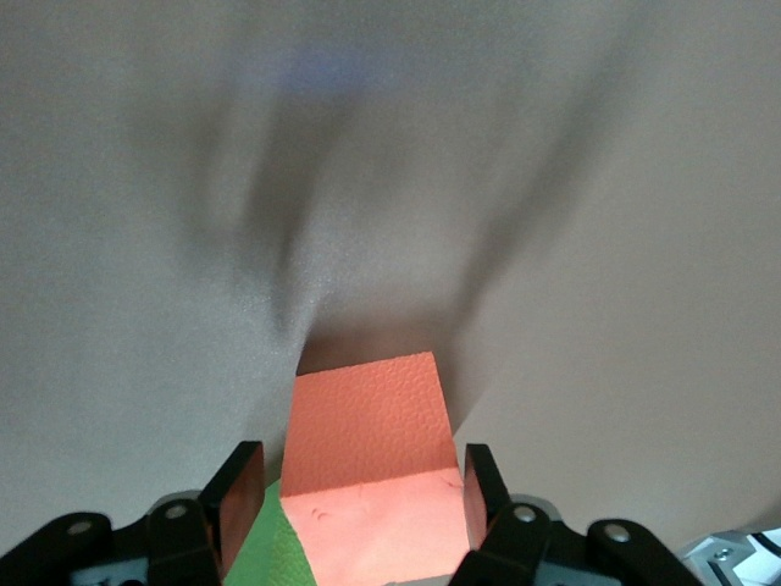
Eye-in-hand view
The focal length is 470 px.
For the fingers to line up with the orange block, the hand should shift 4 mm to the right.
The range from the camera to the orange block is 146 mm.
